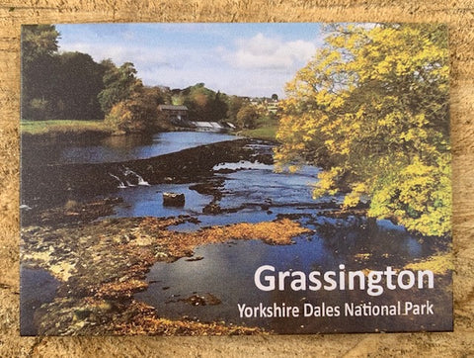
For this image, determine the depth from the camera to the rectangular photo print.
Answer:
around 142 mm
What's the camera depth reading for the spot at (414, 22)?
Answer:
around 142 mm
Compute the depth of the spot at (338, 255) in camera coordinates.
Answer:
around 141 mm
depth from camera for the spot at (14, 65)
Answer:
around 141 mm
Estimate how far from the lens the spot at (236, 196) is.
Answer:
around 141 mm
